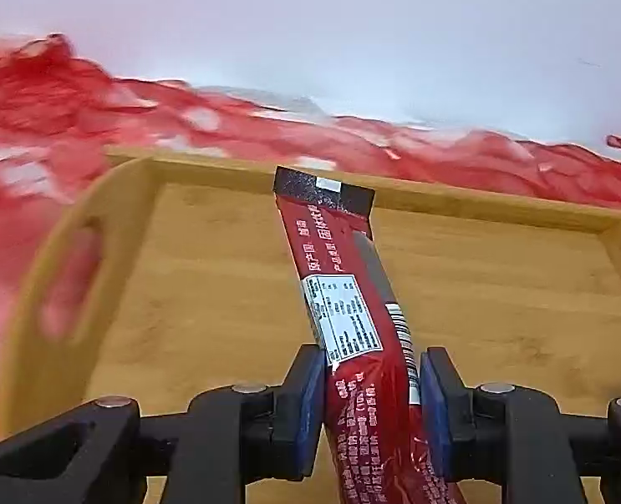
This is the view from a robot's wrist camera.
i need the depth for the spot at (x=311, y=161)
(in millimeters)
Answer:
About 462 millimeters.
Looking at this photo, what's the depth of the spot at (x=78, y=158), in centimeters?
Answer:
Somewhere near 41.6 centimeters.
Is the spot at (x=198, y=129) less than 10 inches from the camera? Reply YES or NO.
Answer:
NO.
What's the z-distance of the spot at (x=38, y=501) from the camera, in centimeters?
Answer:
It's about 6.7 centimeters away.
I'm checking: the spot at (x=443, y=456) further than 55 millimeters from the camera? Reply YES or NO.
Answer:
YES.
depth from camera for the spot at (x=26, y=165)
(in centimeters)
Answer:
I'd estimate 39.5 centimeters.
